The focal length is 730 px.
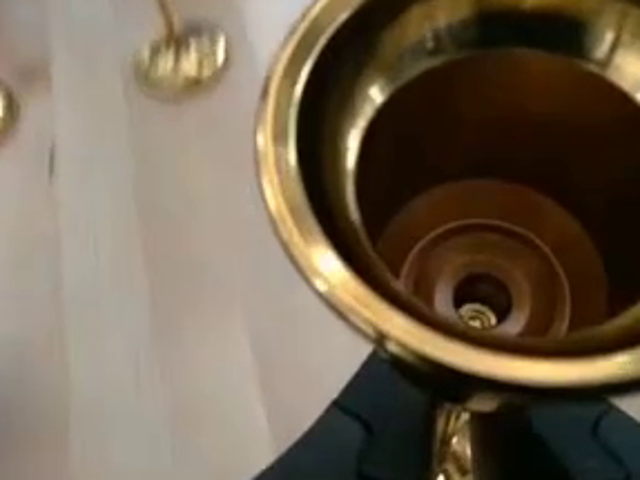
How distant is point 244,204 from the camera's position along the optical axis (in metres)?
0.430

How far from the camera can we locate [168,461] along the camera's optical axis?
1.141 ft

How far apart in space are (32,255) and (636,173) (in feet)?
1.311

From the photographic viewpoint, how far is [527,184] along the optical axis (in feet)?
0.319

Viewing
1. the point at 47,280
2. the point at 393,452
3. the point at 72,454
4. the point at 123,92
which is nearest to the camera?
the point at 393,452

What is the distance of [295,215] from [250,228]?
0.356 m

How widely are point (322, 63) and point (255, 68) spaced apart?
1.428ft

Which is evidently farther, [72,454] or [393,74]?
[72,454]

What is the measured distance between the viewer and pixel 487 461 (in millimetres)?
87

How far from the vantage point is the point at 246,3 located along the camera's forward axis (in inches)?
21.29

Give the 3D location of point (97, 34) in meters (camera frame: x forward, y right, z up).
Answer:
(0.541, -0.162, 0.150)

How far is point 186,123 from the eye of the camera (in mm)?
476

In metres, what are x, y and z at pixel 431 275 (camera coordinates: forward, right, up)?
(0.096, 0.015, -0.005)

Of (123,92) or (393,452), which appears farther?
(123,92)

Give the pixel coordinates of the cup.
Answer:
(458, 478)

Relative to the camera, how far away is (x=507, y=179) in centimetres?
9.8

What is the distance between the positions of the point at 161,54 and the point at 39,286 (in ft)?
0.616

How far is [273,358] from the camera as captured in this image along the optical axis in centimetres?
37.1
